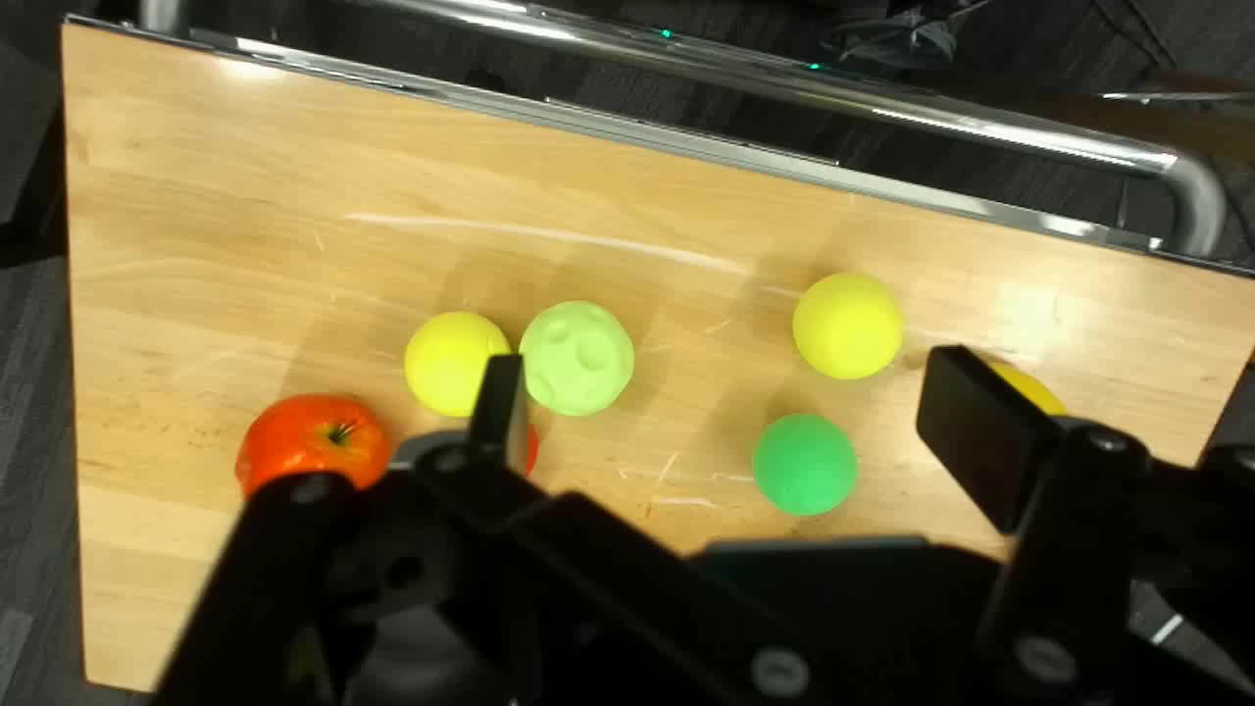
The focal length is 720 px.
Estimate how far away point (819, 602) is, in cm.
8.3
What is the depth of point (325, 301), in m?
0.444
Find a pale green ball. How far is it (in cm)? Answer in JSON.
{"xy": [577, 357], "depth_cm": 38.8}
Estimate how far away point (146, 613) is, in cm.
50.9
